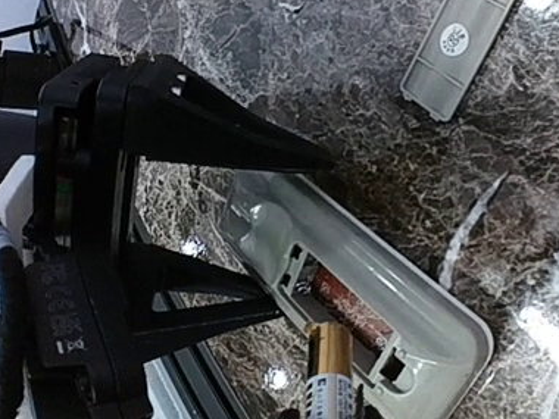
measured distance the gold battery at (x=330, y=378) to pixel (x=194, y=180): 0.20 m.
the gold battery at (x=330, y=378) depth: 0.10 m.
Euclidean distance pixel (x=521, y=24) to pixel (x=127, y=127): 0.12 m.
